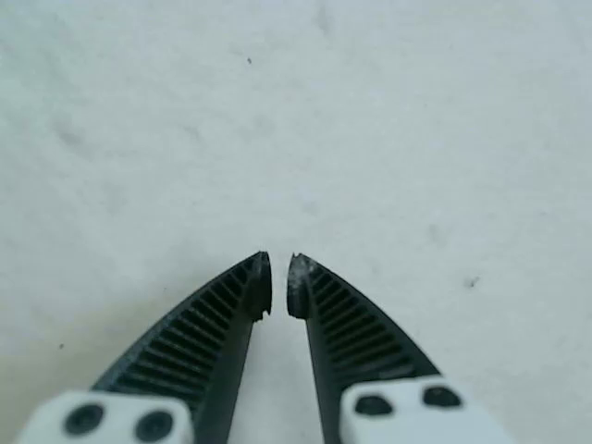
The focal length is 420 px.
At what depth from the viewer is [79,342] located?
0.417 feet

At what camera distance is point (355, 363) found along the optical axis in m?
0.09

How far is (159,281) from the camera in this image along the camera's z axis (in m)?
0.13

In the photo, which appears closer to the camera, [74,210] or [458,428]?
[458,428]

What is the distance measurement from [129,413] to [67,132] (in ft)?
0.33

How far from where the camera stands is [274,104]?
5.93 inches

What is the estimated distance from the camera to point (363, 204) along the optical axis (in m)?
0.15

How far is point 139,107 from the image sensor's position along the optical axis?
0.14 m

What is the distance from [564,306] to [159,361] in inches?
5.60

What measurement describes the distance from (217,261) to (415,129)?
87mm

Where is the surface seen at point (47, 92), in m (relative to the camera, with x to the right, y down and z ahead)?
(-0.081, -0.041, 0.140)

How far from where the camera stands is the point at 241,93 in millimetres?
150

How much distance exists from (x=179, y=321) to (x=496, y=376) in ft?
0.36

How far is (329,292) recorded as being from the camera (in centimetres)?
11.3

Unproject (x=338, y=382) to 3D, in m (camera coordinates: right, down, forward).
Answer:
(0.010, 0.034, 0.086)

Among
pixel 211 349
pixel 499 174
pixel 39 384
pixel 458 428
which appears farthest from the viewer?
pixel 499 174

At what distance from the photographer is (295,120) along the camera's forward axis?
15.1 centimetres

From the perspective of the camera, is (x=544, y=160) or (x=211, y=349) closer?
(x=211, y=349)

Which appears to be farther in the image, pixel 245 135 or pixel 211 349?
pixel 245 135

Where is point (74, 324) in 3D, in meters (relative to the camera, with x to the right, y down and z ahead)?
(-0.066, 0.033, 0.128)

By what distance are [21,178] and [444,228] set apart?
0.468 feet

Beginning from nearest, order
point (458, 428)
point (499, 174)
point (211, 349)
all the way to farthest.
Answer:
1. point (458, 428)
2. point (211, 349)
3. point (499, 174)

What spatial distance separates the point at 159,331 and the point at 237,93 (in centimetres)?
8.8
